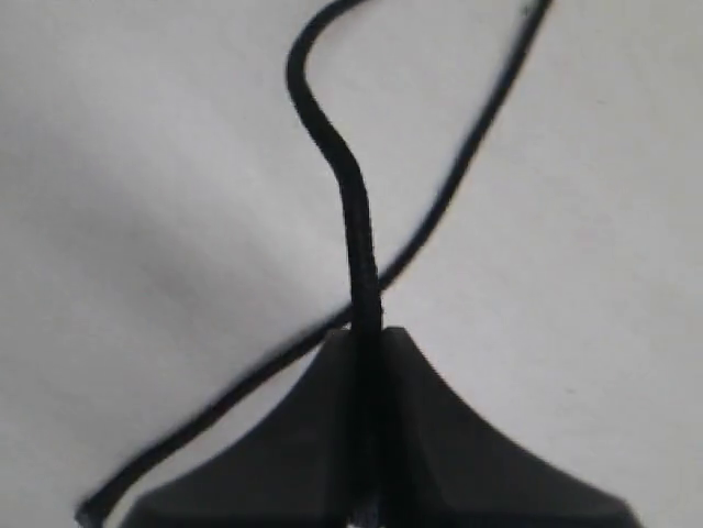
estimated depth of the point at <393, 285> (millimeters)	270
camera-to-point at <597, 323> distance (millimeters)	306
measured distance the point at <102, 180> to the point at <684, 341> (millimeters)	328
the point at <684, 341> camera range (millimeters)	324
